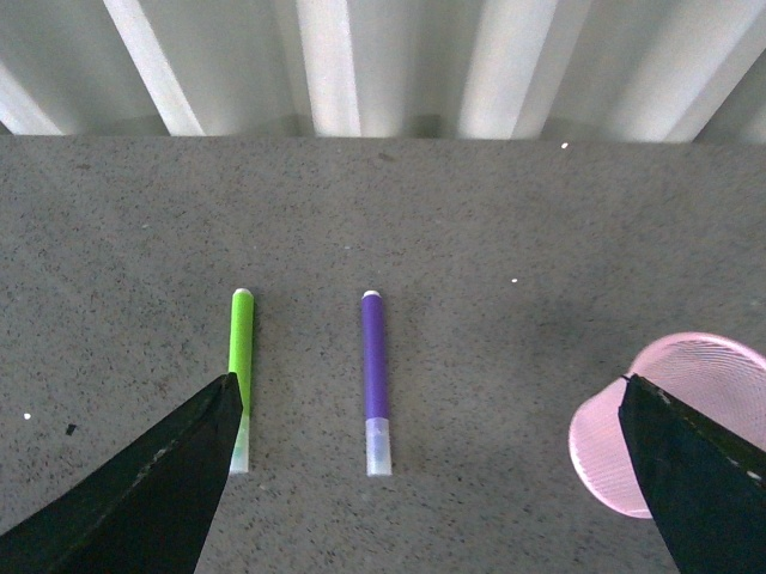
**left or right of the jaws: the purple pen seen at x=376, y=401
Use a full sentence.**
The purple pen seen at x=376, y=401 lies to the gripper's left.

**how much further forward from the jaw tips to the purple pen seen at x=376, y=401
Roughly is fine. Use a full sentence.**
The axial distance from the jaws to the purple pen seen at x=376, y=401 is 165 millimetres.

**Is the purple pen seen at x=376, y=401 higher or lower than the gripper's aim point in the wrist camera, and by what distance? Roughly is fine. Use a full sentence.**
In the wrist view, the vertical jog that puts the tool tip in line with the purple pen seen at x=376, y=401 is 153 millimetres down.

